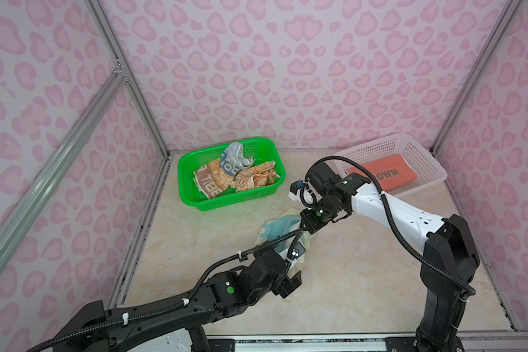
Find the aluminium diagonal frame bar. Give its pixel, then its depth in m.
(114, 86), 0.872 m
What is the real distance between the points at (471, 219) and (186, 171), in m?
1.084
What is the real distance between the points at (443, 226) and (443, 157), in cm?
84.0
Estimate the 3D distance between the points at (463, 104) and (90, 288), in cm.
138.4
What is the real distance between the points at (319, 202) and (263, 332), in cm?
39.7
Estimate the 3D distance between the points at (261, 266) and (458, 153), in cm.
96.3
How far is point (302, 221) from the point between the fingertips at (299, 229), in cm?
11.1
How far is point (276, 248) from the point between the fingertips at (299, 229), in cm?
14.0
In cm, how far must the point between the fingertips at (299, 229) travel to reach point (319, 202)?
16.2
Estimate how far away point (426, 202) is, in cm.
105.0
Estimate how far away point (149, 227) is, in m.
1.022
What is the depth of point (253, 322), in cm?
80.3
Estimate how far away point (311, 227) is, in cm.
75.1
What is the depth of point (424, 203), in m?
1.051
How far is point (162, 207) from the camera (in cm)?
106.4
